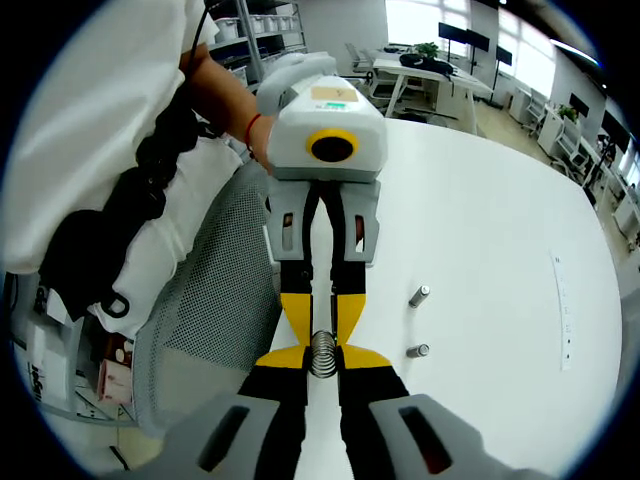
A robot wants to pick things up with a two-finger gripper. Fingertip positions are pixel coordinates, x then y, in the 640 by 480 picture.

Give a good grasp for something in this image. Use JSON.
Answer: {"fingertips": [[409, 289], [428, 306]]}

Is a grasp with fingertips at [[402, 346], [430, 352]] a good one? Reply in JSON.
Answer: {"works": true}

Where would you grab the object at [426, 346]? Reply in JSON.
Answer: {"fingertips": [[414, 339], [418, 364]]}

